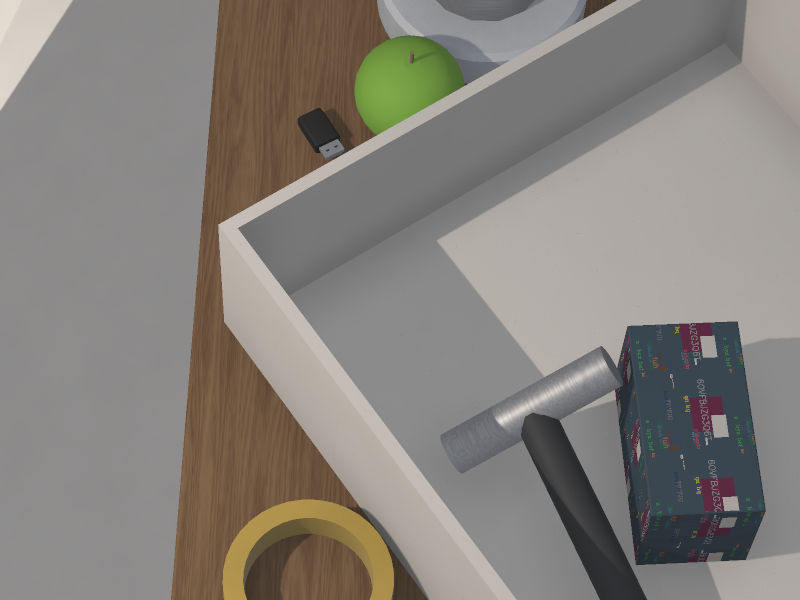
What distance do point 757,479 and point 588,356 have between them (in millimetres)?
121

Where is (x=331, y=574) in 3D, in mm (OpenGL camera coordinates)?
(-41, -163, -1443)

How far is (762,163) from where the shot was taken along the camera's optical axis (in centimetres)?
158.7

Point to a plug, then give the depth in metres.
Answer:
(321, 133), 1.578 metres

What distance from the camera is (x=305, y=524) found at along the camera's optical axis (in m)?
1.44

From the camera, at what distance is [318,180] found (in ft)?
4.70

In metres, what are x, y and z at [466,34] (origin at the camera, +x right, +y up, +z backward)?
(0.043, 0.173, -1.589)

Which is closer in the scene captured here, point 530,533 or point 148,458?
point 530,533

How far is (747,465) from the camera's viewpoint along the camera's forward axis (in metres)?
1.40

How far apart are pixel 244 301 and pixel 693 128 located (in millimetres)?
340

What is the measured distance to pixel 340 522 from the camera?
1433 millimetres

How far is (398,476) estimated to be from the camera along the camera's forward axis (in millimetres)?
1357

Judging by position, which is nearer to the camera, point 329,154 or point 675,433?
point 675,433

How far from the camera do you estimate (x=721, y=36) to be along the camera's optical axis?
1.62 meters

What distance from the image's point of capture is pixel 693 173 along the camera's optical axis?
1.58 metres

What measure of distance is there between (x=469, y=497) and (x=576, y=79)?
0.905 feet

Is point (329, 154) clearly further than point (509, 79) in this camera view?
Yes

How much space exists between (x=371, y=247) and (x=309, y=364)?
0.17 meters
